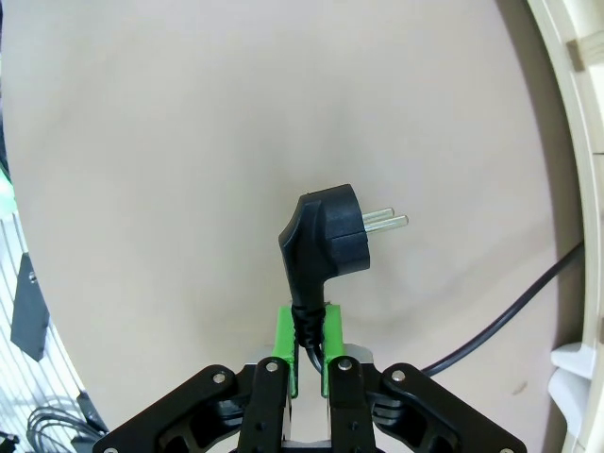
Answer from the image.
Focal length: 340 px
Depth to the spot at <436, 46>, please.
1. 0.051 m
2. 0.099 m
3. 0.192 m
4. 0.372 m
3
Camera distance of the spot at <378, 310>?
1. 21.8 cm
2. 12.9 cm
1
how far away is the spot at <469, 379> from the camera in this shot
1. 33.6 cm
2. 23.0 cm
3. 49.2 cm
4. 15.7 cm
2
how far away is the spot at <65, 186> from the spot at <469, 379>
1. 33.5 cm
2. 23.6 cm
1
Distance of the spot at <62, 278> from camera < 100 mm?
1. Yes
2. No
2
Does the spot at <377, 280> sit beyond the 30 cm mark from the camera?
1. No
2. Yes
1
